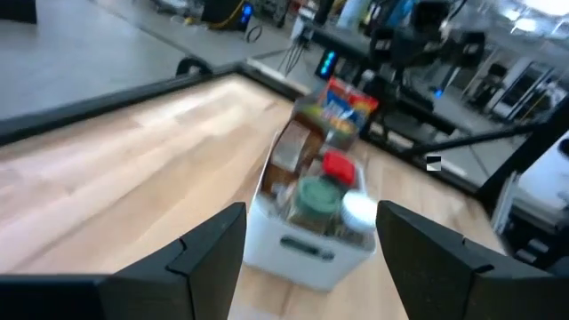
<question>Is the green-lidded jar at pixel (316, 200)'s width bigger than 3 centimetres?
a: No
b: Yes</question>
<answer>b</answer>
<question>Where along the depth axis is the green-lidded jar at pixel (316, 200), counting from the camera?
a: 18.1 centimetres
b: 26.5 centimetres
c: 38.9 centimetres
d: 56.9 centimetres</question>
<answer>b</answer>
